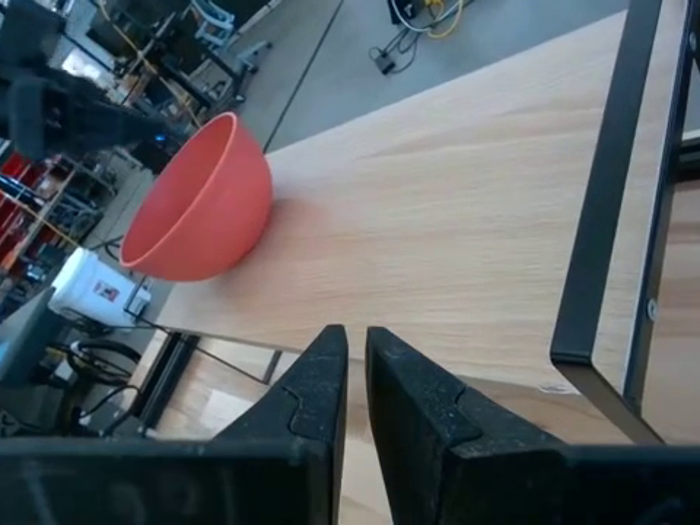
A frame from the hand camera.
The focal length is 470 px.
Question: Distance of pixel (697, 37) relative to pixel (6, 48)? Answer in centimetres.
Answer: About 45.7 centimetres.

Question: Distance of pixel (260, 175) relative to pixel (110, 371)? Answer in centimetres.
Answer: About 140.6 centimetres.

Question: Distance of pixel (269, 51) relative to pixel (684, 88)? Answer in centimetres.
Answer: About 578.6 centimetres.

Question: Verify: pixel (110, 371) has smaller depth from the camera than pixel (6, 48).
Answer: No.

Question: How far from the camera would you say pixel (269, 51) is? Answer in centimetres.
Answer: About 539.0 centimetres.

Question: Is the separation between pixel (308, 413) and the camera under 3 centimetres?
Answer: No.

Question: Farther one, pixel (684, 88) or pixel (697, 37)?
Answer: Pixel (697, 37).

